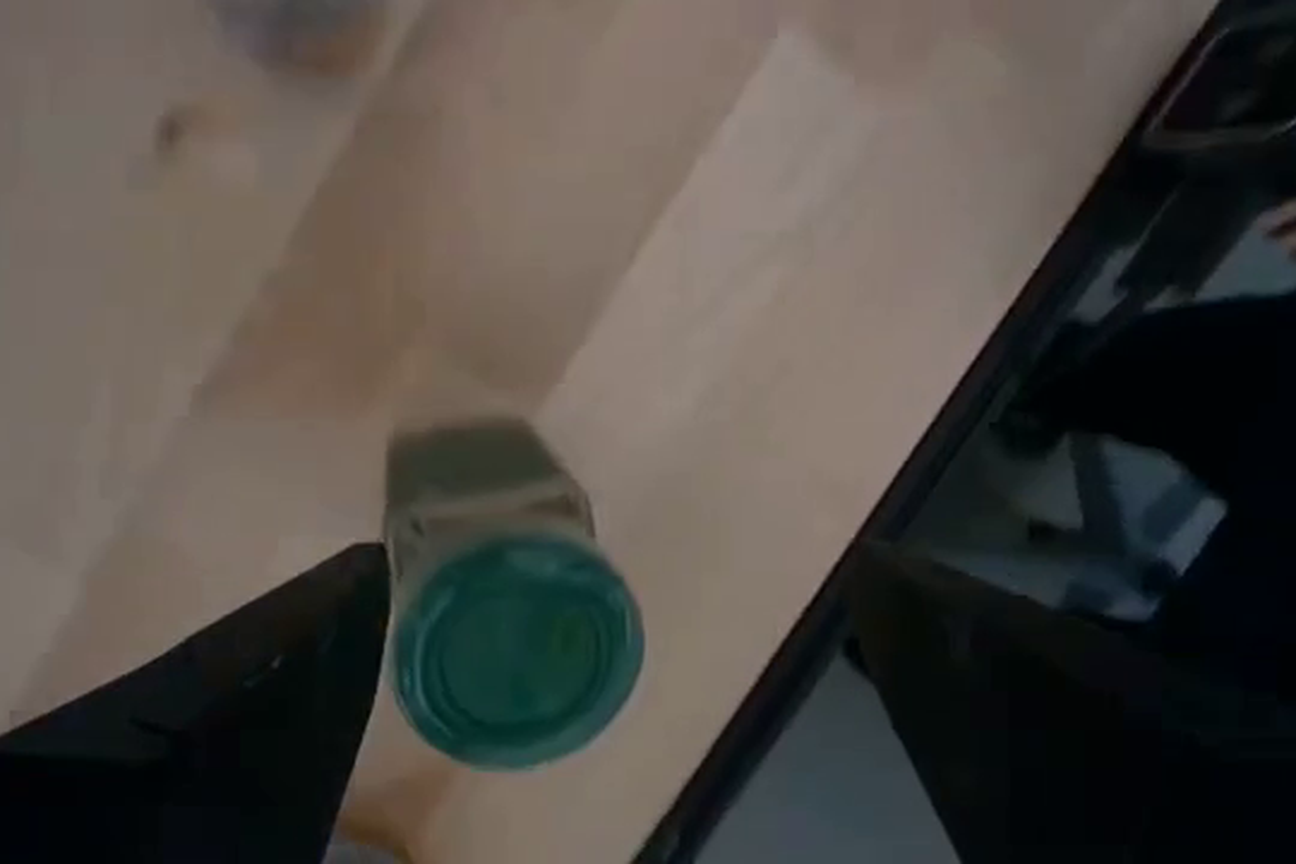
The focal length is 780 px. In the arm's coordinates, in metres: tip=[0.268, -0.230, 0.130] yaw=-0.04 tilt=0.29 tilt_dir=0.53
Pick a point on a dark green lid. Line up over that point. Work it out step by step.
Dark green lid: at (517, 644)
Where the gripper would land: (479, 420)
Offset right in the image ≈ -0.010 m (measured parallel to the ground, though from here the point appears right of the landing spot)
Offset up in the image ≈ -0.022 m
Image right, in the arm's axes = (cos(yaw), sin(yaw)) = (cos(-0.04), sin(-0.04)) = (0.999, -0.040)
Image up, in the arm's axes = (-sin(yaw), cos(yaw)) = (0.040, 0.999)
Move = offset right × image right + offset up × image up = -0.010 × (0.999, -0.040) + (-0.022) × (0.040, 0.999) = (-0.011, -0.022) m
Target = tip + move = (0.268, -0.230) + (-0.011, -0.022) = (0.257, -0.252) m
Distance to move = √((-0.011)² + (-0.022)²) = 0.025 m
Lined up before the move (within 0.02 m)? 0.025 ≥ 0.02, so no
